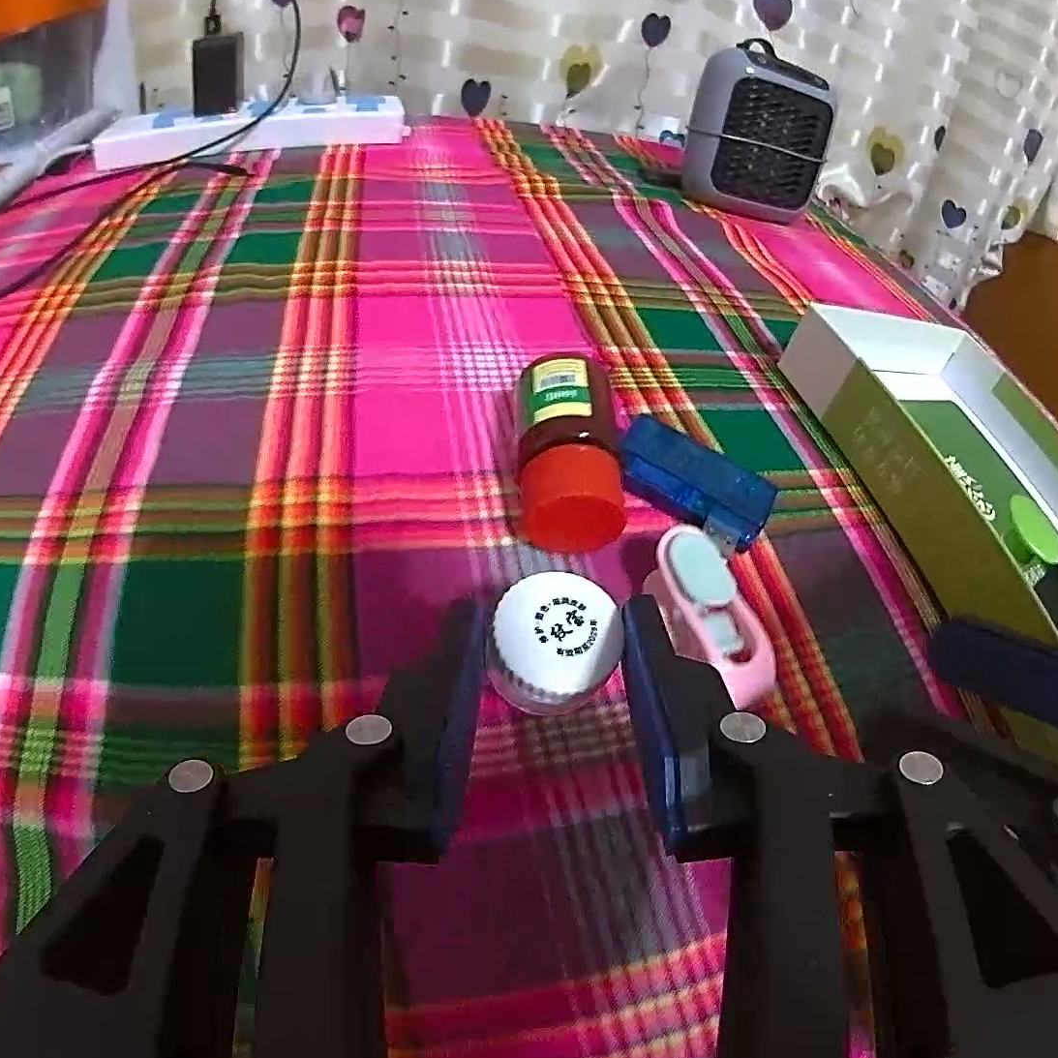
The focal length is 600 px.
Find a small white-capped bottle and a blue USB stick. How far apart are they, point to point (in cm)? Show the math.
Small white-capped bottle: pixel (558, 641), depth: about 11.1 cm
Blue USB stick: pixel (695, 480), depth: about 17.9 cm
Difference across the image: about 5.2 cm
Depth difference = 17.9 - 11.1 = 6.8 cm
Distance = sqrt(difference across the image^2 + depth difference^2) = sqrt(5.2^2 + 6.8^2) = 8.6 cm
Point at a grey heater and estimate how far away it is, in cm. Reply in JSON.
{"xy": [757, 136], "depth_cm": 37.6}
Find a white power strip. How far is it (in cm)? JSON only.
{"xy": [250, 127], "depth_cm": 34.9}
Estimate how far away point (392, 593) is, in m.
0.15
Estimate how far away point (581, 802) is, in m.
0.12
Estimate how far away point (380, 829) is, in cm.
6.4
